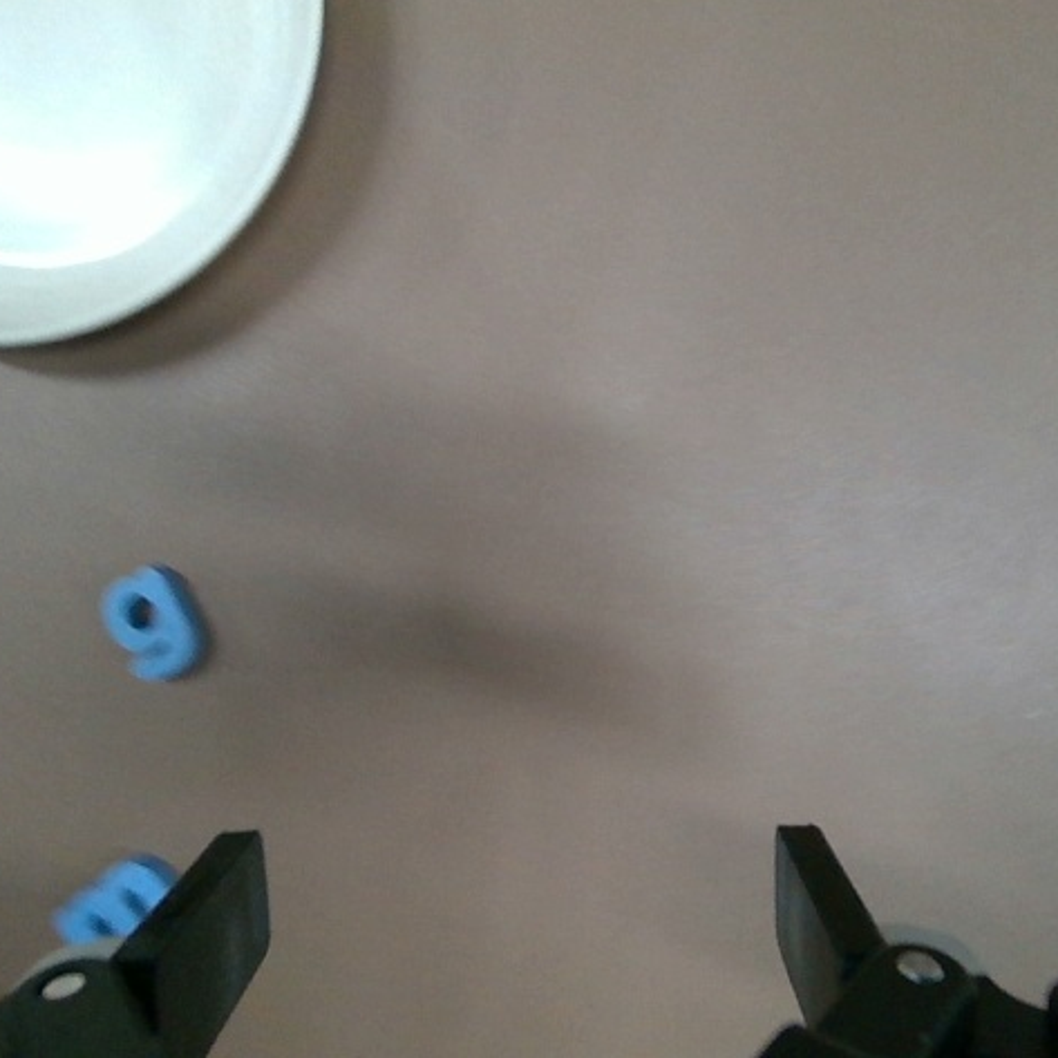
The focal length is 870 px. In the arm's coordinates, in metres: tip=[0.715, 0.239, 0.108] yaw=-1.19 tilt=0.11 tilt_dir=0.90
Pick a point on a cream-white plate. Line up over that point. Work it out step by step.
Cream-white plate: at (70, 142)
Spot straight below the gripper: (562, 706)
Offset right in the image ≈ -0.152 m
Offset up in the image ≈ 0.179 m
Image right, in the arm's axes = (cos(yaw), sin(yaw)) = (cos(-1.19), sin(-1.19)) = (0.372, -0.928)
Image up, in the arm's axes = (-sin(yaw), cos(yaw)) = (0.928, 0.372)
Move = offset right × image right + offset up × image up = -0.152 × (0.372, -0.928) + 0.179 × (0.928, 0.372) = (0.110, 0.208) m
New position = tip + move = (0.715, 0.239) + (0.110, 0.208) = (0.825, 0.447) m
Distance to move = √(0.110² + 0.208²) = 0.235 m
Lined up before the move (within 0.02 m)? 0.235 ≥ 0.02, so no
